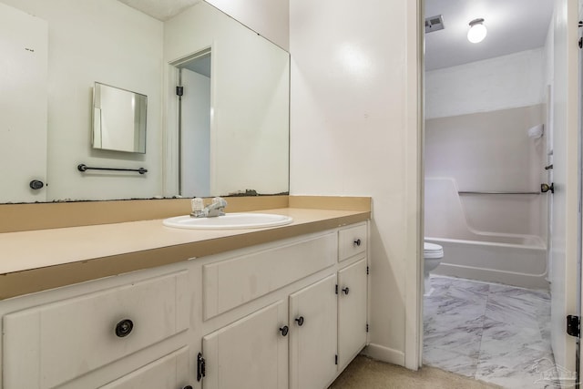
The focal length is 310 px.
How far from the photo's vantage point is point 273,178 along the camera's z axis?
6.03 ft

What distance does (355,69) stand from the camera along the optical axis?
166 cm

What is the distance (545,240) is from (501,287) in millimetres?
609

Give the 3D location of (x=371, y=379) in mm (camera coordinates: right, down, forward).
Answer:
(368, 855, 1410)

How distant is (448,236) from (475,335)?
1.70 metres

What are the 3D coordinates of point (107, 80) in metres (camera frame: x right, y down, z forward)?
(-0.66, -0.41, 1.09)

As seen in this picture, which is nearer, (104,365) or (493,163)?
(104,365)

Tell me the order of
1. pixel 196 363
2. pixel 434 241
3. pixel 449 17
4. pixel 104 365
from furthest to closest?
pixel 434 241 → pixel 449 17 → pixel 196 363 → pixel 104 365

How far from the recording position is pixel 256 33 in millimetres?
1744

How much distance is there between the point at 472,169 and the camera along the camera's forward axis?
3.32 meters

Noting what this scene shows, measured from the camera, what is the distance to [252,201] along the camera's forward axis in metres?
1.67

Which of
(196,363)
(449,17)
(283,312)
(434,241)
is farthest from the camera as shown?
(434,241)

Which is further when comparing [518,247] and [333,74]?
[518,247]

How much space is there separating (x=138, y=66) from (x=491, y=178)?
3.39m

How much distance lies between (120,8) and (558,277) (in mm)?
2196

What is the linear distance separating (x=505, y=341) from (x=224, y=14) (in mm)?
2359

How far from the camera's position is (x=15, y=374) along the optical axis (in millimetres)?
442

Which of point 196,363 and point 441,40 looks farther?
point 441,40

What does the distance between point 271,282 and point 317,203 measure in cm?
88

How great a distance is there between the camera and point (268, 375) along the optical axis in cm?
92

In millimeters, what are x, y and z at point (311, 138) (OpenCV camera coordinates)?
(122, -331, 1815)

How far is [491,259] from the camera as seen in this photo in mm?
2852

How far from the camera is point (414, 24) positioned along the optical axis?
1.49 metres
